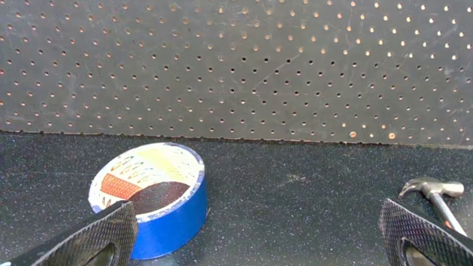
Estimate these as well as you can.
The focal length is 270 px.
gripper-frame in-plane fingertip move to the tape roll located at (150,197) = 110 millimetres to the left, then 118 millimetres down
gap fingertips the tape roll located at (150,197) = 203 millimetres
